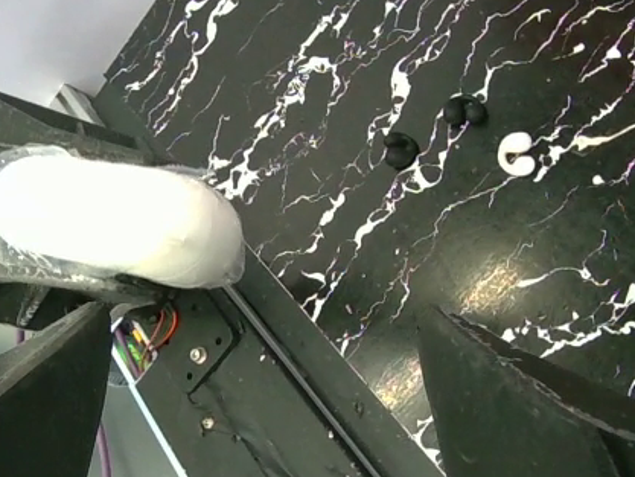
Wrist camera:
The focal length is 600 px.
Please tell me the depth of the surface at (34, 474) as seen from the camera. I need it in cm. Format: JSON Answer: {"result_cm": 10}
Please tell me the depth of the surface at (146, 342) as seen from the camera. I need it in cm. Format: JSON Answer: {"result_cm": 52}
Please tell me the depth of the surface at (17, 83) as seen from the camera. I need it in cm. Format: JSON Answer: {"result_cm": 64}
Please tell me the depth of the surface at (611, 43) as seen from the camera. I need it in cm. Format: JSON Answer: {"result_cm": 39}
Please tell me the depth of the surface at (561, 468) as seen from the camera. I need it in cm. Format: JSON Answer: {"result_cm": 8}
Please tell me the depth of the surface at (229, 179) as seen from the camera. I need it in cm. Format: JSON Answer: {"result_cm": 52}
